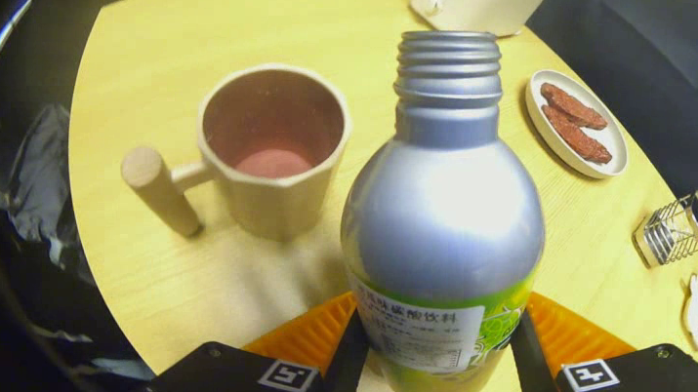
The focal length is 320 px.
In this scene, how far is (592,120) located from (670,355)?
1.509 ft

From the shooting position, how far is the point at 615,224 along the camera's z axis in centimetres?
30.6

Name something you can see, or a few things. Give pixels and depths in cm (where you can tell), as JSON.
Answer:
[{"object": "wooden cup", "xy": [274, 146], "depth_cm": 25.7}, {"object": "small wire rack", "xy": [675, 231]}, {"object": "oval plate", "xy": [575, 124], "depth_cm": 36.9}, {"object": "round wooden table", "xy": [198, 30], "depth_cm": 36.3}, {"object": "silver metal bottle", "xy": [442, 214], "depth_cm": 7.3}]

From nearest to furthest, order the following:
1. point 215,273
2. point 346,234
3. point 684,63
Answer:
point 346,234 → point 215,273 → point 684,63

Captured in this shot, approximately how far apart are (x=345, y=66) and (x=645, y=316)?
1.764 feet

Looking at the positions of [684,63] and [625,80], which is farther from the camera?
[625,80]

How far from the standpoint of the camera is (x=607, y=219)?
30.8 cm

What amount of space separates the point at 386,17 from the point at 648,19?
1.789 ft

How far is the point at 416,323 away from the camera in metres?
0.087

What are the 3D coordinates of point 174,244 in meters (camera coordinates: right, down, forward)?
(-0.157, 0.050, 0.247)

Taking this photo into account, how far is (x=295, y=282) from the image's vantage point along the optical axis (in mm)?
247

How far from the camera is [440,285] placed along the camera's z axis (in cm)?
7.6

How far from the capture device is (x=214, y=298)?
0.233 m

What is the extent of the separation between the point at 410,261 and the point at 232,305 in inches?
8.23

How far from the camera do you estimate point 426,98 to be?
0.071 meters

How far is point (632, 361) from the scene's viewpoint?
5.3cm

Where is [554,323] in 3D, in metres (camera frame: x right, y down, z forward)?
(0.073, 0.059, 0.095)

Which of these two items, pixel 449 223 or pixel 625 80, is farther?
pixel 625 80
